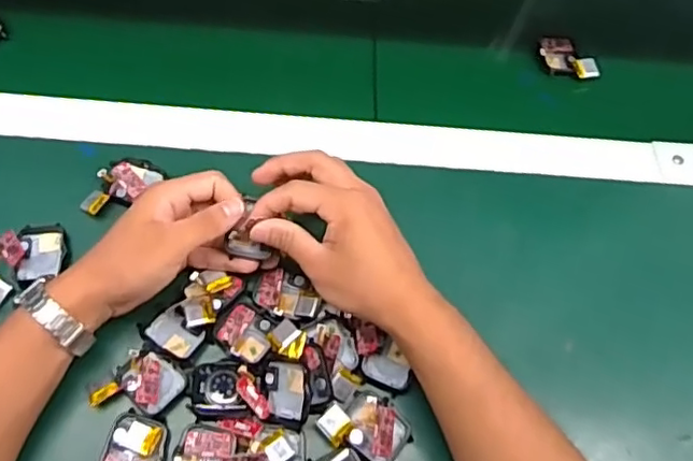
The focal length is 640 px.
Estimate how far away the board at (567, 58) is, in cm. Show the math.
Endpoints: (537, 54), (598, 67)
Physical span ≈ 5.9 cm
Span in the image = √((598 − 537)² + (67 − 54)²) = 62 px
Depth = focal length × physical span ÷ span in the image = 640 × 5.9 ÷ 62 = 60.9 cm
